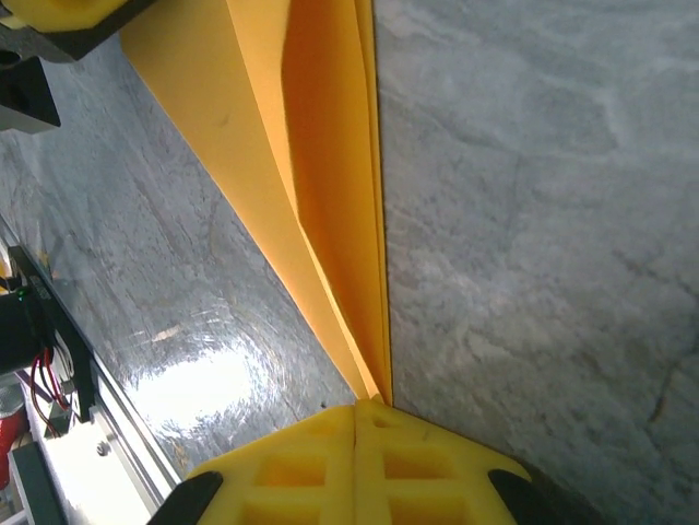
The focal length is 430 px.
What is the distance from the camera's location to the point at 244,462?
67 mm

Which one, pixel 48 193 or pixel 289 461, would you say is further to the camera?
pixel 48 193

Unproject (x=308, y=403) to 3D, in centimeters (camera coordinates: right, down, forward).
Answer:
(-1.1, 3.6, 11.0)

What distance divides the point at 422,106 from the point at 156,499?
264 millimetres

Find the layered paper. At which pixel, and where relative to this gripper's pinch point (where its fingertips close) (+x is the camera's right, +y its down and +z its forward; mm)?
[322, 163], offset (-6, -54, -14)

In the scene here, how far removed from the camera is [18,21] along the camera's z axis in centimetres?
8.0

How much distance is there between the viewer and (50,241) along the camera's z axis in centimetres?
29.7

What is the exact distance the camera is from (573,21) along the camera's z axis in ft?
0.169

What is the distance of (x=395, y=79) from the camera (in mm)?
71

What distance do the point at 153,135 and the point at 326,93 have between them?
0.093 m

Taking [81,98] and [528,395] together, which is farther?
[81,98]

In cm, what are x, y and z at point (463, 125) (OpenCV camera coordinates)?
(1.7, -2.1, 6.4)

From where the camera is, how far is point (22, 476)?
62.3 centimetres

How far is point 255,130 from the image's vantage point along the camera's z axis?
0.094 metres

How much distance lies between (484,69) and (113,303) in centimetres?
21.9

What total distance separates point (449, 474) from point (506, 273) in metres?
0.033

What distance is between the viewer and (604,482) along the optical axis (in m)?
0.061

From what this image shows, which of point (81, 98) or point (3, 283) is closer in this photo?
point (81, 98)
